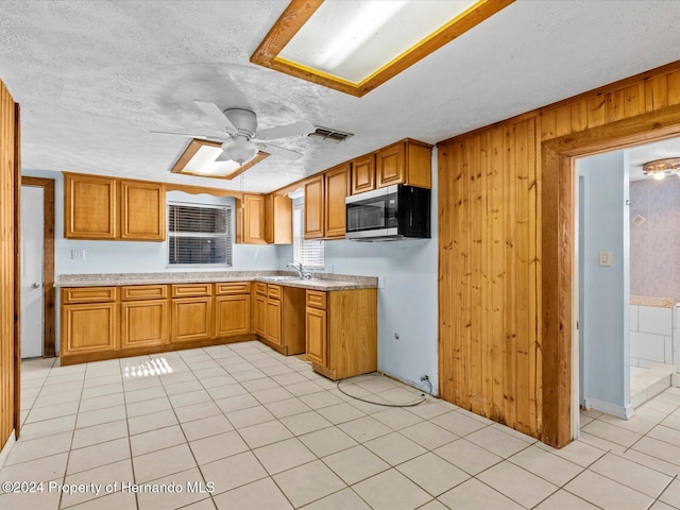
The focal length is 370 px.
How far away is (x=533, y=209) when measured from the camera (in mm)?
2604

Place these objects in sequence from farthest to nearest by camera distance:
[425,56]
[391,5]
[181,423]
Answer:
1. [181,423]
2. [425,56]
3. [391,5]

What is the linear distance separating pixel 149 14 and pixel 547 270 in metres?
2.67

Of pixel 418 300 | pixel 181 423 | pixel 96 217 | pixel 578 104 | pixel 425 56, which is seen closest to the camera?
pixel 425 56

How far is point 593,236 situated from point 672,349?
1.86 metres

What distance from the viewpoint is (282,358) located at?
4562 mm

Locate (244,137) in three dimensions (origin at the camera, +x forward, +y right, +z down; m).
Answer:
(2.62, -0.67, -0.83)

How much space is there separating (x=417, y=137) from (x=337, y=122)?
29.8 inches

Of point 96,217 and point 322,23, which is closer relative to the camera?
point 322,23

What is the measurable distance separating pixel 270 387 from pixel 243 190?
3.24 m

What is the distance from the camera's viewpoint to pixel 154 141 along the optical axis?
3.35 metres

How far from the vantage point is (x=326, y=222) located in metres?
4.34

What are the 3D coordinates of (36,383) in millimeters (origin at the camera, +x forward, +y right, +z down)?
(3648, -2994, 1264)

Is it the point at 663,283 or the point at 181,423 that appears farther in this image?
the point at 663,283

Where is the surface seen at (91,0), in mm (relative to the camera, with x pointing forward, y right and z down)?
(1500, -1007, -1033)

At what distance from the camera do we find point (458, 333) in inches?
124

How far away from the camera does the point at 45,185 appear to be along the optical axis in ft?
14.9

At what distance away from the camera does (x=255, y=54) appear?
1.87 metres

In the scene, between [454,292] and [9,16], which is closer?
[9,16]

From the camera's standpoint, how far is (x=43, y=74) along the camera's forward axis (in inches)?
83.7

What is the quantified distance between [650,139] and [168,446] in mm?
3530

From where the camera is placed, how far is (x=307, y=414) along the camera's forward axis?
9.61 feet

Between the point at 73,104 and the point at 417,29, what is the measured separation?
2334mm
